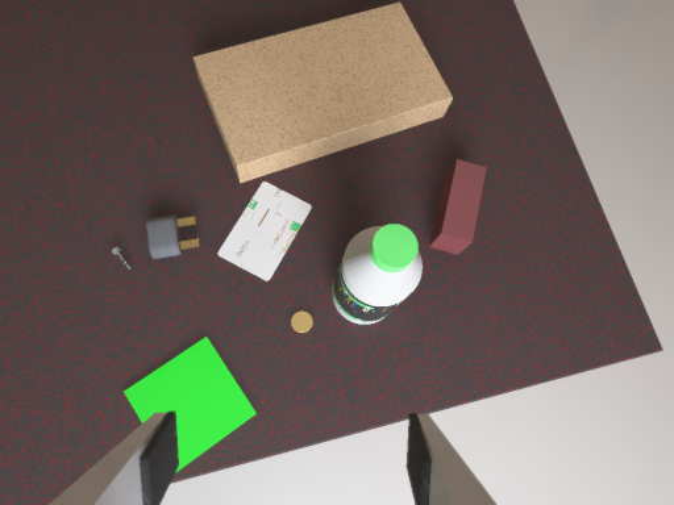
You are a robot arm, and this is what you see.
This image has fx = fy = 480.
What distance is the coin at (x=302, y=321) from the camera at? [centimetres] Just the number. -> 43
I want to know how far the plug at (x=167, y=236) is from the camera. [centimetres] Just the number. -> 42
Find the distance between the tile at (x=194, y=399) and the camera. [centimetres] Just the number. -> 40
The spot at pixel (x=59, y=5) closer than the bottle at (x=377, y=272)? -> nope
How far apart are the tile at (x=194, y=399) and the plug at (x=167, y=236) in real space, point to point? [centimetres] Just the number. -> 14
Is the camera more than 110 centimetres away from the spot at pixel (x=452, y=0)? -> nope
